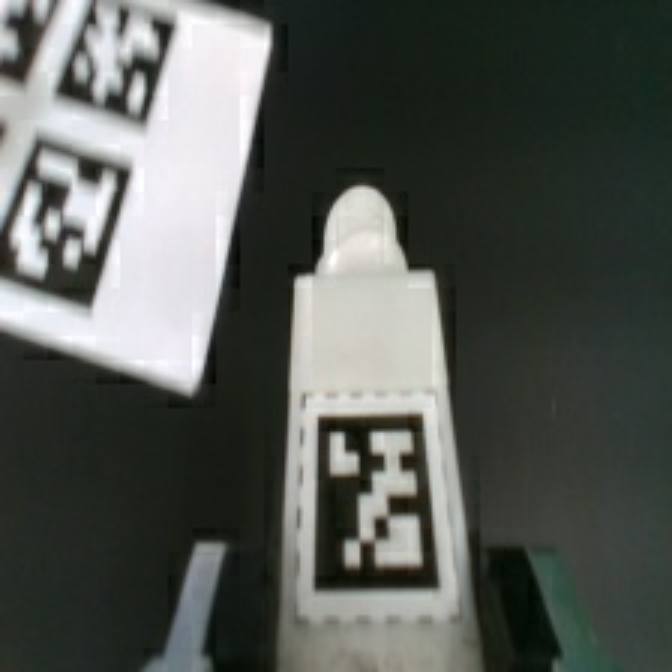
The camera sees the spot at pixel (637, 253) at a depth of 249 millimeters.
In terms of distance to the camera, between the spot at pixel (571, 208) and the spot at pixel (133, 601) the larger belongs to the spot at pixel (571, 208).
Of the spot at pixel (640, 103) and the spot at pixel (37, 205), the one farther from the camera is the spot at pixel (640, 103).
The distance between the lens and the spot at pixel (64, 319) is 203 millimeters.
Relative to the camera, the spot at pixel (268, 445) sits at a depth of 197 millimeters.
The vector from the spot at pixel (133, 601) to the spot at pixel (37, 205) has a length of 117 millimeters.
From the spot at pixel (571, 208) to the spot at pixel (268, 445) it is 175 millimeters.
